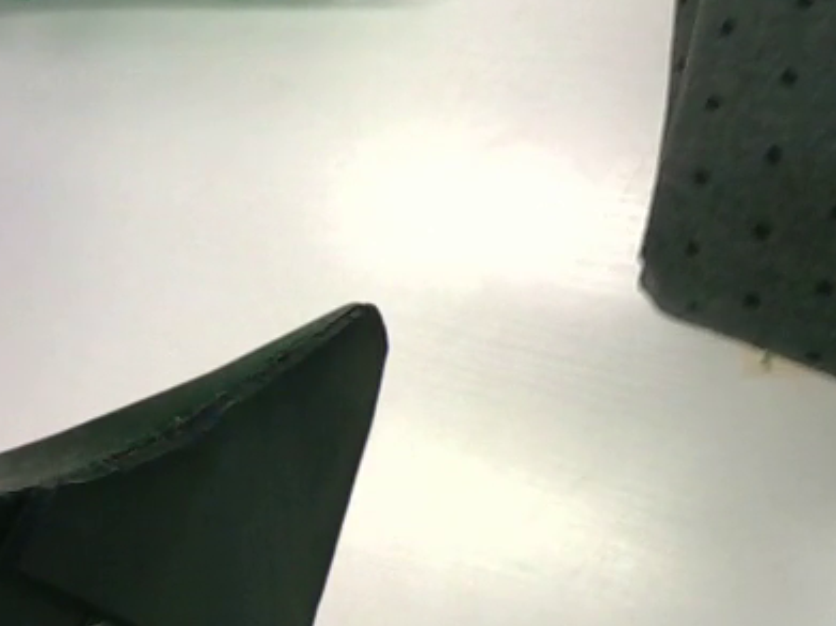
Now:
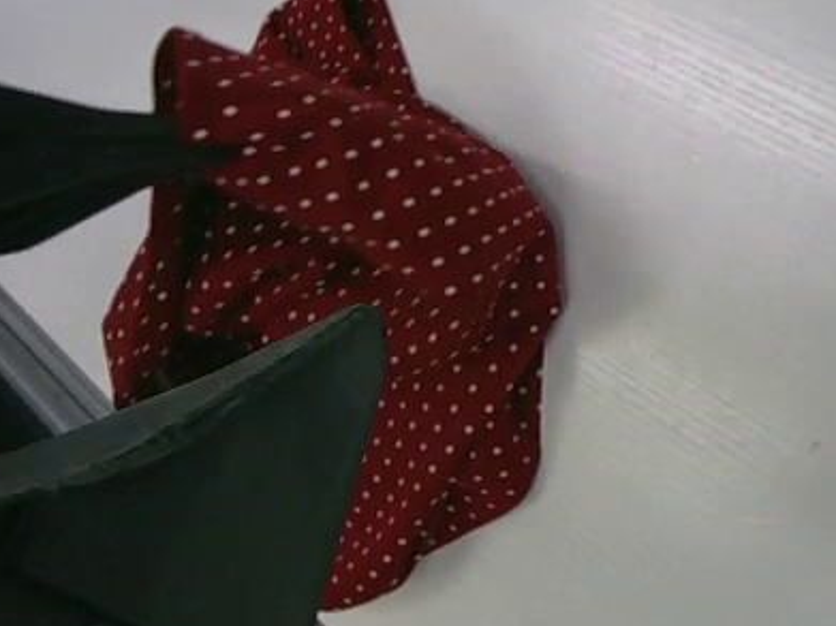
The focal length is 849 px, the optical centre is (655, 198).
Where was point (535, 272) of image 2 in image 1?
hidden
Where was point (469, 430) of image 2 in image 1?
out of view
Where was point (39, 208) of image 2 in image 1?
out of view
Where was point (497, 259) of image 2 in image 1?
hidden
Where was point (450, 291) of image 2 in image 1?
out of view
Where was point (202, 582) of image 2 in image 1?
on the gripper
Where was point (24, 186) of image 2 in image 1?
out of view
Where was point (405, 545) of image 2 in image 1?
out of view
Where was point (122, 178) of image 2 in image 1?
out of view
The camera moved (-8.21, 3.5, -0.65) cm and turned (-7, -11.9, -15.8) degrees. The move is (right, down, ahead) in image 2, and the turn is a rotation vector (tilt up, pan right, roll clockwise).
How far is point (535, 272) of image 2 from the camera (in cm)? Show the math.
In image 1: hidden, so can't triangulate
Estimated depth ~ 38.5 cm
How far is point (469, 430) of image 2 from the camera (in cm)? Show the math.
In image 1: out of view, so can't triangulate
Estimated depth ~ 39.0 cm
